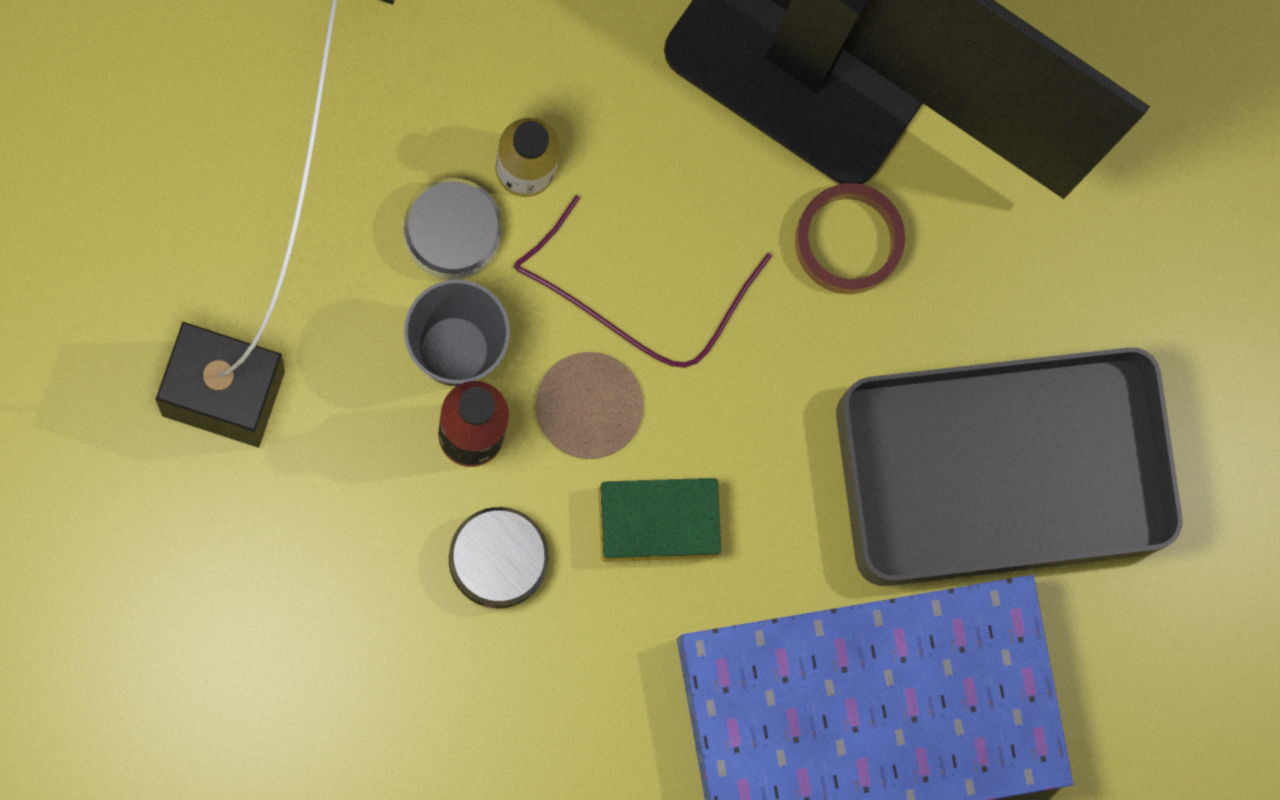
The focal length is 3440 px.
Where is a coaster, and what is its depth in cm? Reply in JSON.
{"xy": [589, 405], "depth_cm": 298.5}
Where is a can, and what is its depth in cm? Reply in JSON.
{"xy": [452, 228], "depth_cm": 296.8}
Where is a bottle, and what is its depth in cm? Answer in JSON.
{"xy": [527, 157], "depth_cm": 290.9}
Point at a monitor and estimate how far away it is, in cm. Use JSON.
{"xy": [893, 66], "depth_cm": 292.7}
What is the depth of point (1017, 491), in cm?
300.4
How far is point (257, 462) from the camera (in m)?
2.960
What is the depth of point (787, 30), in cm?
292.4
